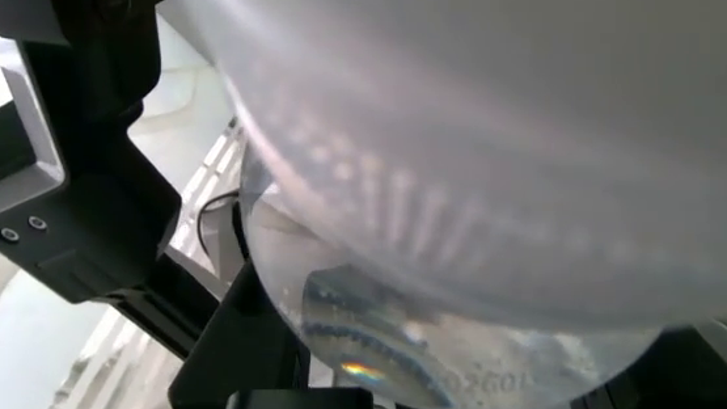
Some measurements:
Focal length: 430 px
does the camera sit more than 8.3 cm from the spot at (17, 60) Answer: Yes
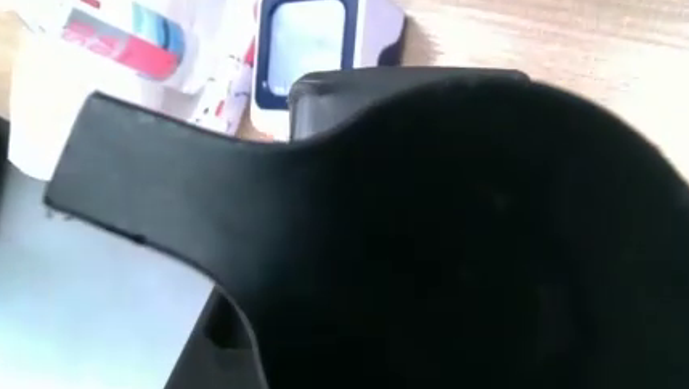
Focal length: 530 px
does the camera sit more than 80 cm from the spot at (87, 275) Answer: Yes
